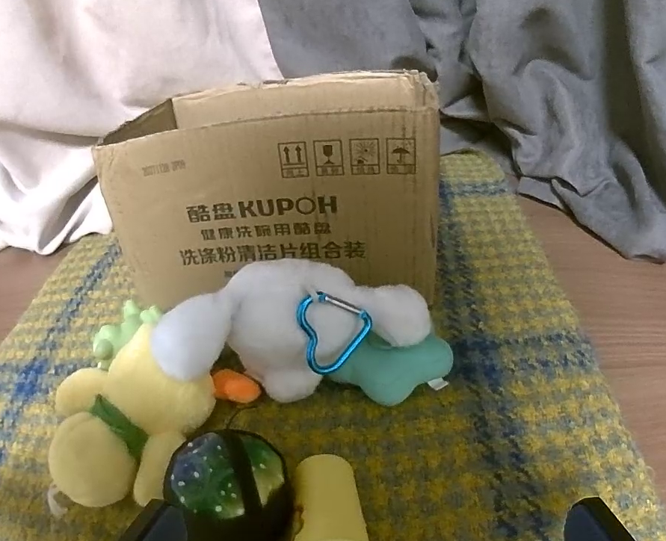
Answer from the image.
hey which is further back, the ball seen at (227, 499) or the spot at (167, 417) The spot at (167, 417).
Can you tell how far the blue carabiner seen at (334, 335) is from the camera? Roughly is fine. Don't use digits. Twenty-four centimetres.
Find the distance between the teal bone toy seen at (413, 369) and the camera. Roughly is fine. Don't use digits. Twenty-six centimetres.
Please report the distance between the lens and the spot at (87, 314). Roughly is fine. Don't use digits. Thirty-nine centimetres.
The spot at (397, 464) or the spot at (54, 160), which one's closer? The spot at (397, 464).
